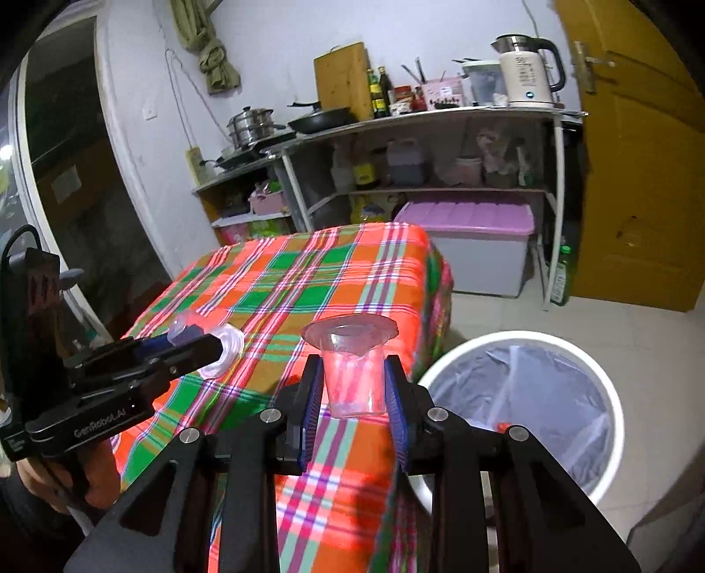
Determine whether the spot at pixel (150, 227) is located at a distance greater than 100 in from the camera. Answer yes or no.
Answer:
no
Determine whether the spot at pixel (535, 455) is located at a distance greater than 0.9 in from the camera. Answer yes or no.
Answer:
yes
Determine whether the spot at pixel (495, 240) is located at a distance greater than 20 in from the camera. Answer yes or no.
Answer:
yes
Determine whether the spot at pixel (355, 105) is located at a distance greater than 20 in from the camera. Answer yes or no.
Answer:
yes
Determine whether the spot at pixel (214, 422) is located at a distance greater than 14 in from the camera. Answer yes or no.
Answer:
no
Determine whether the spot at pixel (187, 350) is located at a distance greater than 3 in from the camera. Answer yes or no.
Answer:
yes
